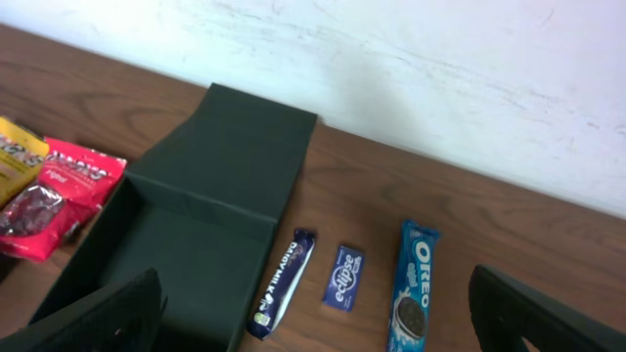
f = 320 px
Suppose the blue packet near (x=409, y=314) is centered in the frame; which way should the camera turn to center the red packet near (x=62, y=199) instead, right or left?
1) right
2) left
2)

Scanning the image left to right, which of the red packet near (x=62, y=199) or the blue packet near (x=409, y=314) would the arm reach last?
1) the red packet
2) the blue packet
2)

